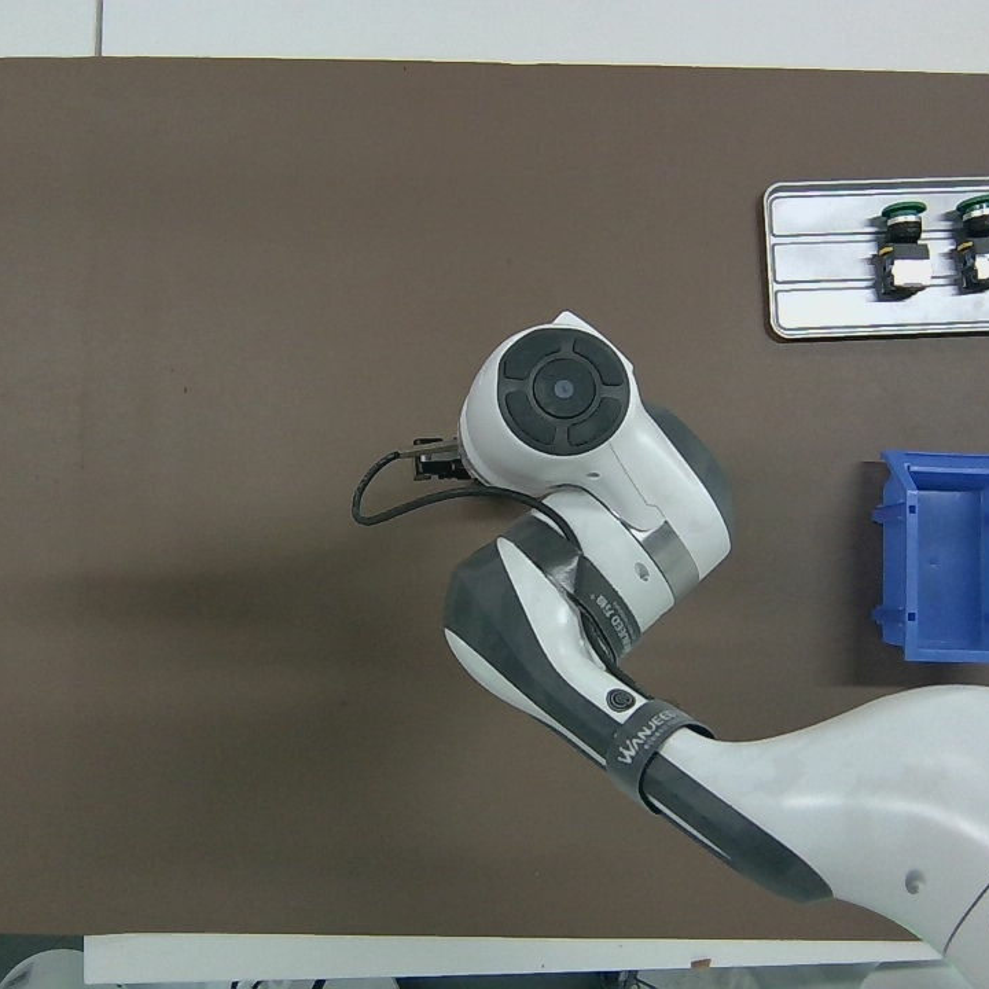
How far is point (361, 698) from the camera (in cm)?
83.8
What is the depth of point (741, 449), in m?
0.853
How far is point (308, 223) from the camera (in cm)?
87.8
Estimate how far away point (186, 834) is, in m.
0.822
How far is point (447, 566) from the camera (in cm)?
84.8
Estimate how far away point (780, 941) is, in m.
0.818
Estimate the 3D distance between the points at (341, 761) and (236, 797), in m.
0.097
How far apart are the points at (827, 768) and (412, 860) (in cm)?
51.3
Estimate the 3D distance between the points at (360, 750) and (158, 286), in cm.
46.3
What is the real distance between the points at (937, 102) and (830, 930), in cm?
76.1
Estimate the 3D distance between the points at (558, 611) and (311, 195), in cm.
55.1
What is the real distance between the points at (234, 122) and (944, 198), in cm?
66.7
